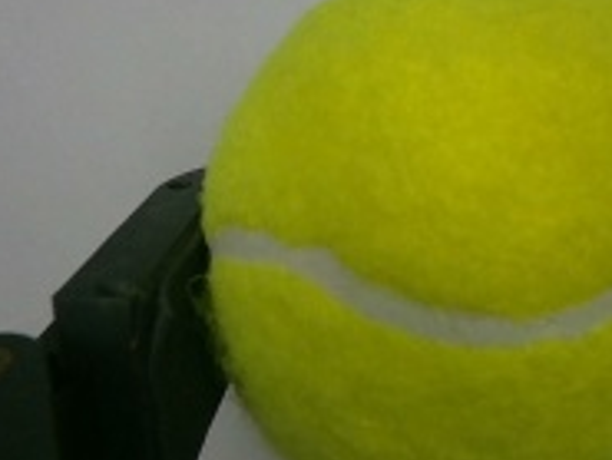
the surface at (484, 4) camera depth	2.5 inches
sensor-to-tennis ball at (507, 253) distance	2.2 inches
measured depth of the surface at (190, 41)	6.0 inches
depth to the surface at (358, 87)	2.5 inches
